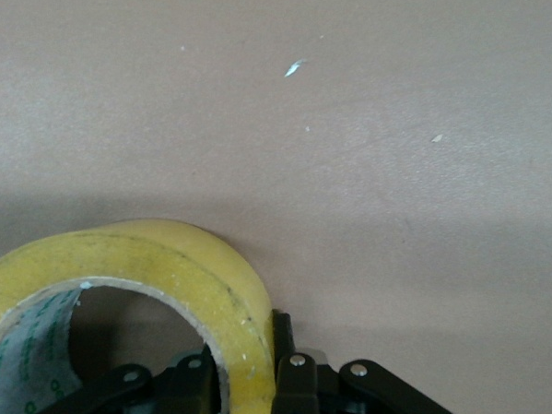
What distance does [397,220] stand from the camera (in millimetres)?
151

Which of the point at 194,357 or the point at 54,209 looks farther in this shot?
the point at 54,209

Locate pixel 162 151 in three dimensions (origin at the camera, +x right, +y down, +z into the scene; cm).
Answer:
(-4.7, -2.3, 14.8)

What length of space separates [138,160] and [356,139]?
9.1 cm

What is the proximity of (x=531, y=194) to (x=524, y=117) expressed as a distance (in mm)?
33

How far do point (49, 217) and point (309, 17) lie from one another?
0.136 metres

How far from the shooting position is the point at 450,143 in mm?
150

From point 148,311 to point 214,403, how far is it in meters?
0.054

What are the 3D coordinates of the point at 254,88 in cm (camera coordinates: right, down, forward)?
(-0.9, -4.9, 14.7)

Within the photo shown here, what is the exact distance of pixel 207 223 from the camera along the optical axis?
151 millimetres

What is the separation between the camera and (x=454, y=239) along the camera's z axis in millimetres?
152

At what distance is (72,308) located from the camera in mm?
153

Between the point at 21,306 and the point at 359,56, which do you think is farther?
the point at 359,56

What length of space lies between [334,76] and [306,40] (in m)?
0.018

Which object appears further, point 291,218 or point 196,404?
point 291,218

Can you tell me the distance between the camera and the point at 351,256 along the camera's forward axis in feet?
0.499

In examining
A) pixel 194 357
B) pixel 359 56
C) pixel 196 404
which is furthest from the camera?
pixel 359 56

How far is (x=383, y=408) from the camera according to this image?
95 millimetres

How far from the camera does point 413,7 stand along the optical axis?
5.68 inches

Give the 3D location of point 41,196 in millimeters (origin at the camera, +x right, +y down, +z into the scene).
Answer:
(-98, -4, 148)

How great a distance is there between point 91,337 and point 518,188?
196 millimetres

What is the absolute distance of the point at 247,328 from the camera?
112 millimetres

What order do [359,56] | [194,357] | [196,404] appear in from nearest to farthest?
1. [196,404]
2. [194,357]
3. [359,56]
